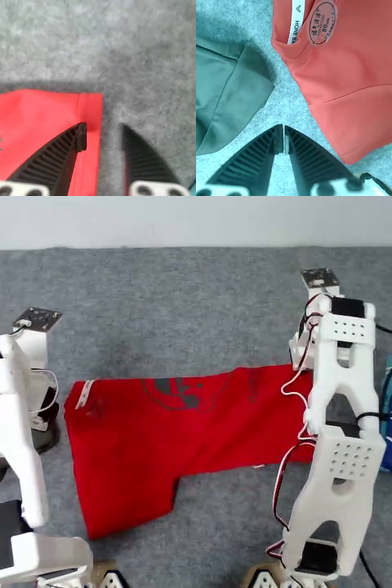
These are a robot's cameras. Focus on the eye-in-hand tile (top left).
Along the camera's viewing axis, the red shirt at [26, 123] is 13.7 cm out.
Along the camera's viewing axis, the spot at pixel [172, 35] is 12.9 cm out.
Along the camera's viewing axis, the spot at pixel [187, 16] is 12.6 cm out.
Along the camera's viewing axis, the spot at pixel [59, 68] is 13.6 cm out.
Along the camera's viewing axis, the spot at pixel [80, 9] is 12.5 cm out.
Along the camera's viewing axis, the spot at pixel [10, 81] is 13.9 cm out.
